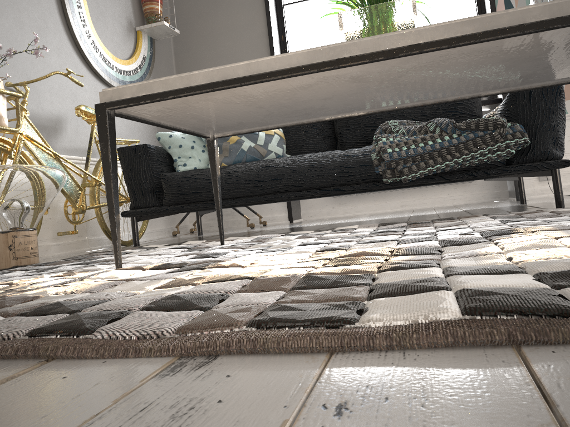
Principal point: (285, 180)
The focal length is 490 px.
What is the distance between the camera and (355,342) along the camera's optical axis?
447 mm

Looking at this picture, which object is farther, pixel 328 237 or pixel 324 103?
pixel 328 237

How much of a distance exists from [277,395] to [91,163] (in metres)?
3.14

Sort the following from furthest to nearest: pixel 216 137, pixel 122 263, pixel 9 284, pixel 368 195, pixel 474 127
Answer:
pixel 368 195 → pixel 474 127 → pixel 216 137 → pixel 122 263 → pixel 9 284

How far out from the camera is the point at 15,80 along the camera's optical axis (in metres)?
2.71

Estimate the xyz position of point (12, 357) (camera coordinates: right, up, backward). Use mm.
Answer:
(-309, -202, -558)

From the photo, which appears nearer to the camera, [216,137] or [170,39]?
[216,137]

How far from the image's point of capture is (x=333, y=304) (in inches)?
22.2

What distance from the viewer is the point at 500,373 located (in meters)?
0.36

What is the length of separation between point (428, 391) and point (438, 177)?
2043mm

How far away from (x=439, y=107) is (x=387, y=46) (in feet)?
5.94

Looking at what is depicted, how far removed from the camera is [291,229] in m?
3.00

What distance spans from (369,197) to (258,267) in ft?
11.1

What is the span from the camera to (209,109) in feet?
4.90

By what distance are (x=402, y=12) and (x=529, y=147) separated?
3.90 feet

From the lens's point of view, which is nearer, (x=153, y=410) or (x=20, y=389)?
(x=153, y=410)

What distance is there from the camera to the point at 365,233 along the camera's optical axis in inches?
66.2

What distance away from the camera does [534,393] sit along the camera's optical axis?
12.6 inches

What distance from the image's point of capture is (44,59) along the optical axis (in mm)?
2947

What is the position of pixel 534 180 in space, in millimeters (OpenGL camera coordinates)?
(1879, -8, -3707)

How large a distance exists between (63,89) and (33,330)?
2806 millimetres

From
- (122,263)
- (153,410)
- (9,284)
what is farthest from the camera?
(122,263)

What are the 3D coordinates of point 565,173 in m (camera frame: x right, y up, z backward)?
(2.08, 0.05, -3.65)
